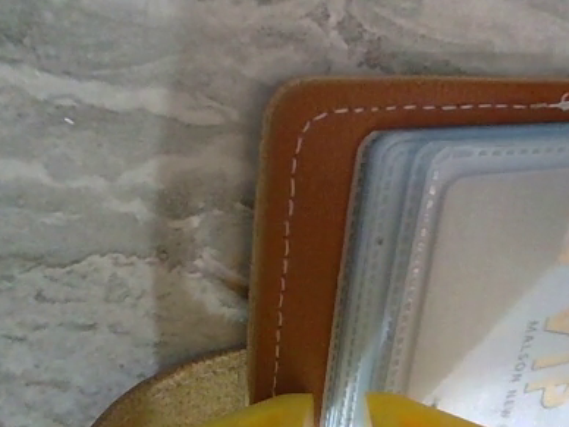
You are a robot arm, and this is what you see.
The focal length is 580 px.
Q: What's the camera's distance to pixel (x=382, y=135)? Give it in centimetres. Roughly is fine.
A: 7
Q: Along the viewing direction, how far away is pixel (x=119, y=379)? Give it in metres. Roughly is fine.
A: 0.08
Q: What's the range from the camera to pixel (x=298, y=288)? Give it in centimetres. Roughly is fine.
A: 8
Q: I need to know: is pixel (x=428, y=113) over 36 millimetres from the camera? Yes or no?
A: yes
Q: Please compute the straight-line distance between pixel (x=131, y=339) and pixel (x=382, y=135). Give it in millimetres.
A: 44
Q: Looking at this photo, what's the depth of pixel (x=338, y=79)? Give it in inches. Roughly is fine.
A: 3
